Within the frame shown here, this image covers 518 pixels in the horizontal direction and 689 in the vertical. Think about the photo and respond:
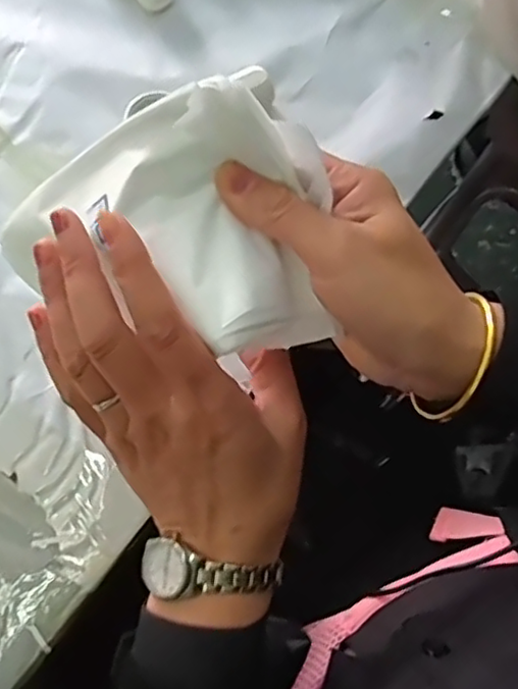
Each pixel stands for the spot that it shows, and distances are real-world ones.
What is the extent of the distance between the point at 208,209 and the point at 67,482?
0.208 meters

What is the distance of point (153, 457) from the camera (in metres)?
0.296

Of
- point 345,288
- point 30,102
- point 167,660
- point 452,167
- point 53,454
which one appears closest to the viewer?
point 345,288

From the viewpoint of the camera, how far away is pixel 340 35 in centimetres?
49.7

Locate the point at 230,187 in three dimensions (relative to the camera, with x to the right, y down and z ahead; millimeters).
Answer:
(-12, -70, 289)

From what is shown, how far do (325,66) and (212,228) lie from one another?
0.870 ft

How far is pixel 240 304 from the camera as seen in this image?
28.3cm

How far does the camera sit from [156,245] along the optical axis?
0.285m

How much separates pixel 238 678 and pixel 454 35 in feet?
1.559

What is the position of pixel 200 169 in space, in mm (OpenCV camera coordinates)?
(-26, -79, 292)

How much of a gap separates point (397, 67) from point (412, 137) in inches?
2.51

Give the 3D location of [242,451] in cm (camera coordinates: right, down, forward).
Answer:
(-0.7, 4.7, 28.9)

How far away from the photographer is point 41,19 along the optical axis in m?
0.499

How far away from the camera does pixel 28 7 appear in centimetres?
50.4

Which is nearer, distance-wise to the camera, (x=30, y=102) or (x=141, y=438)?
(x=141, y=438)

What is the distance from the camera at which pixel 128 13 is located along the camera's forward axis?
50.0 cm

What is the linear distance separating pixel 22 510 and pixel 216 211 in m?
0.231

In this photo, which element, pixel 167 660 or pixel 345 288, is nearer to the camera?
pixel 345 288

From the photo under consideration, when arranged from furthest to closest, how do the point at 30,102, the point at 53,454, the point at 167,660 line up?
the point at 30,102 > the point at 53,454 > the point at 167,660

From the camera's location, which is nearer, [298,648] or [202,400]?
[202,400]

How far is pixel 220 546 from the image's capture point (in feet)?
0.995

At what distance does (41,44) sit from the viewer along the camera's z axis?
0.492 m

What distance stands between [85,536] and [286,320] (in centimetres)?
20.0
